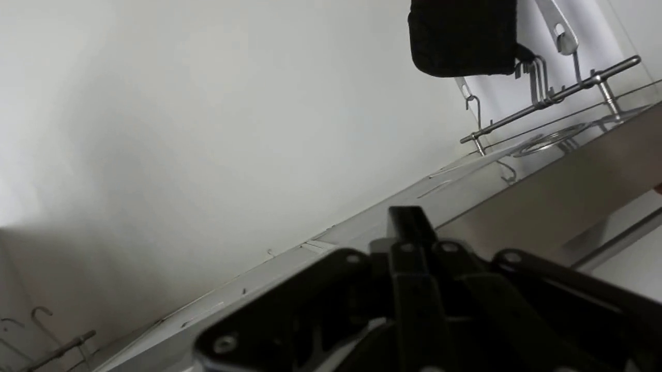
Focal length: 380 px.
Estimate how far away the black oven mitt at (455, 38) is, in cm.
49.8
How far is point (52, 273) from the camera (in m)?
0.61
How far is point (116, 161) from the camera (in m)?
0.63
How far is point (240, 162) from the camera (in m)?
0.66
